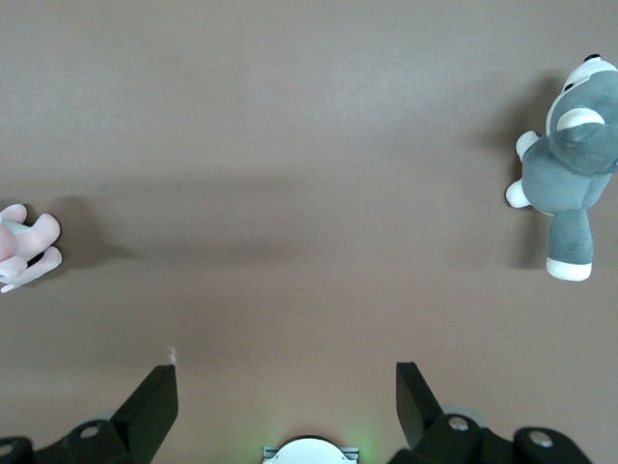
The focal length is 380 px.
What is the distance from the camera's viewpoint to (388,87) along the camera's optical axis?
533 mm

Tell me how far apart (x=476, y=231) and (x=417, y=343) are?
215mm

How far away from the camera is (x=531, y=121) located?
0.54m

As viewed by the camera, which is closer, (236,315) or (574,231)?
(574,231)

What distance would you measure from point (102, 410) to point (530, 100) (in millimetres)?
896

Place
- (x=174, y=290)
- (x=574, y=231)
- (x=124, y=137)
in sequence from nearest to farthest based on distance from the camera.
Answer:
(x=574, y=231), (x=124, y=137), (x=174, y=290)

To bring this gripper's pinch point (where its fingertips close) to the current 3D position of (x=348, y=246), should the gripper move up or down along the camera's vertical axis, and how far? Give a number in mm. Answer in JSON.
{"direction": "up", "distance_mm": 38}

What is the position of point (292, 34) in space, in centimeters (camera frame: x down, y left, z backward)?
(-27.8, 2.7, -51.8)

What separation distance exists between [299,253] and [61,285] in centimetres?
41.2

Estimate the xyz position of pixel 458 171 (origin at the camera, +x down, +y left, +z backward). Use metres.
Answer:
(-0.093, -0.221, -0.562)

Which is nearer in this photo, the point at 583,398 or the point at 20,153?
the point at 20,153

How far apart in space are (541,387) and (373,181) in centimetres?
48.0

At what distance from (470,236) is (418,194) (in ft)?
0.36

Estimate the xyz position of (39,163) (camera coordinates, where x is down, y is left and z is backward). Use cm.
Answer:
(-10.8, 42.4, -57.6)

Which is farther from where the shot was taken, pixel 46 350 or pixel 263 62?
pixel 46 350

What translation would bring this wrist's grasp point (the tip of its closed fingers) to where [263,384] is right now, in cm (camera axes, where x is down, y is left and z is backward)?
(21.2, 7.6, -50.8)

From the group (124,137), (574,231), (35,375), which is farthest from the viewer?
(35,375)

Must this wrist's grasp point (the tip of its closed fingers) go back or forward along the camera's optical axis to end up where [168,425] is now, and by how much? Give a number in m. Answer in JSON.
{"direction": "back", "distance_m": 0.025}

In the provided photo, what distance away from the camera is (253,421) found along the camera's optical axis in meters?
0.69

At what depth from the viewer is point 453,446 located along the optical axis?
9.5cm

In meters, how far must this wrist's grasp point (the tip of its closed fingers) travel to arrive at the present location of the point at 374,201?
0.44

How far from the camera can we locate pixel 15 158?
0.57 m

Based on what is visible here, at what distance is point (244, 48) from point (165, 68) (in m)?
0.12

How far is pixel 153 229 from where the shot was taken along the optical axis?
0.60 m

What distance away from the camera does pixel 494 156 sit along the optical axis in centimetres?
55.4

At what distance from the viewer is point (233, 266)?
2.011 ft

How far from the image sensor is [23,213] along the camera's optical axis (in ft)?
1.91
